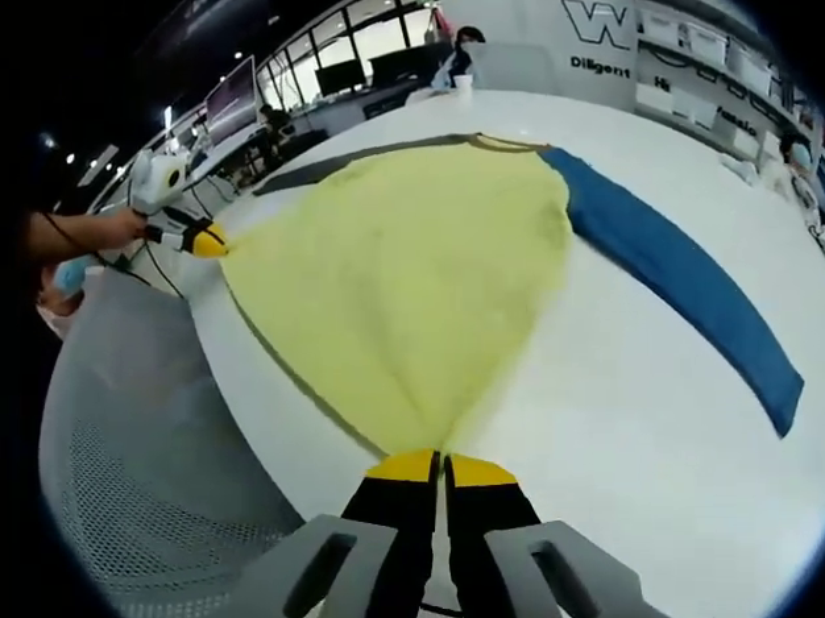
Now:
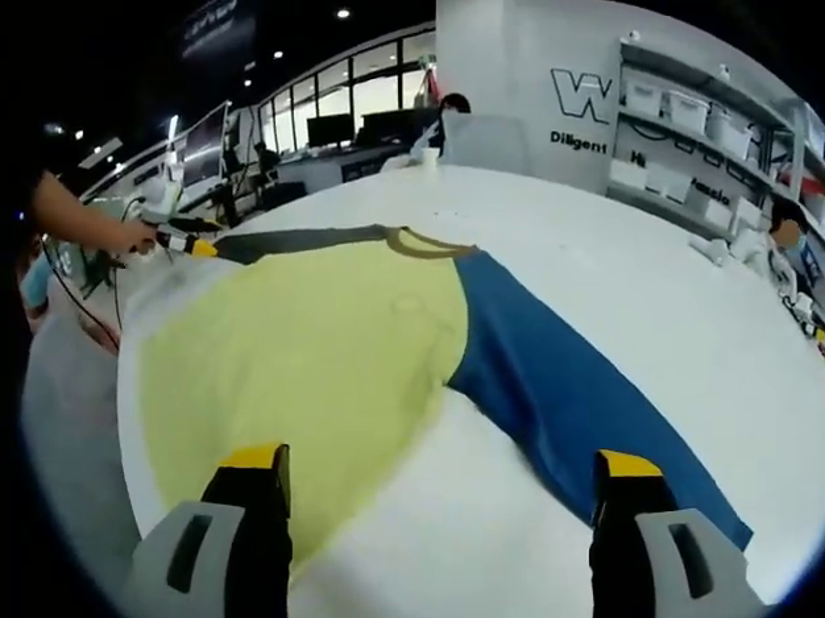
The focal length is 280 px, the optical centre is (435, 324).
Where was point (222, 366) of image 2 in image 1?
[344, 248]
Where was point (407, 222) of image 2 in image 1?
[477, 131]
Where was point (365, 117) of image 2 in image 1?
[373, 61]
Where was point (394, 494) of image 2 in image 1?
[566, 305]
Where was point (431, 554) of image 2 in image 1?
[609, 348]
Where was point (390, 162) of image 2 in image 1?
[413, 96]
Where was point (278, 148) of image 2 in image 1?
[285, 106]
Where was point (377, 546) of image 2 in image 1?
[567, 349]
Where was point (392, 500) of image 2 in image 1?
[565, 310]
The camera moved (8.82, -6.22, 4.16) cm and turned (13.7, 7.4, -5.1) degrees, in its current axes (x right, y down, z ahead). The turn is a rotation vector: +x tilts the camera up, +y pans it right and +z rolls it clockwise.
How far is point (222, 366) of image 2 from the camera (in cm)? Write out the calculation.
In image 1: (344, 248)
Lens distortion: too large to triangulate
Estimated depth ≈ 20.7 cm
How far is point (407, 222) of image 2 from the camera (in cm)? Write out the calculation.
In image 1: (477, 131)
Lens distortion: too large to triangulate
Estimated depth ≈ 45.7 cm
